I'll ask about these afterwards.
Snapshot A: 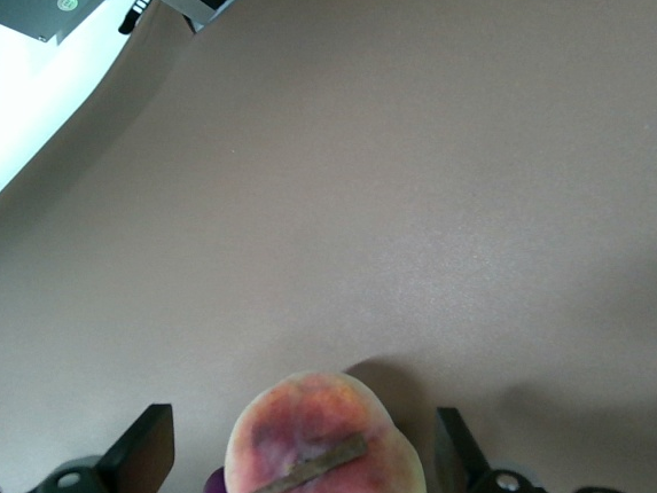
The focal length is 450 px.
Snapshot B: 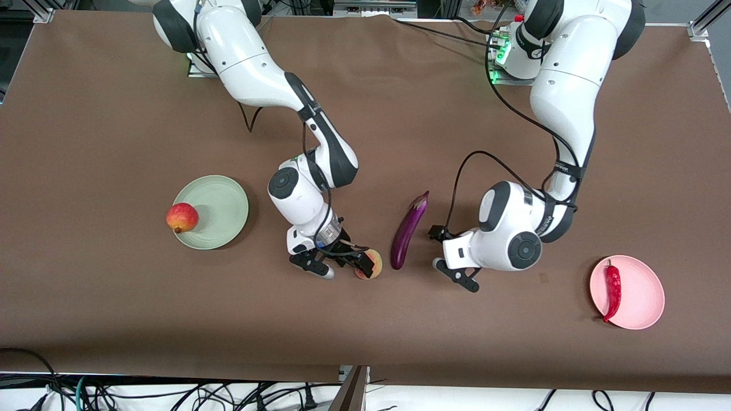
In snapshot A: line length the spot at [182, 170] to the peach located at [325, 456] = 20.5cm
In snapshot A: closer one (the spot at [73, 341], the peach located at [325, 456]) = the peach located at [325, 456]
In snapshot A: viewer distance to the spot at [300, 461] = 15.0cm
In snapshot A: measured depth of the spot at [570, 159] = 17.3cm
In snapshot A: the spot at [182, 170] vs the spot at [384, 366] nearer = the spot at [384, 366]
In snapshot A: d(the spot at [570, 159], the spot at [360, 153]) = 9.4cm
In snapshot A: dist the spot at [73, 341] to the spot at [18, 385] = 8.6cm
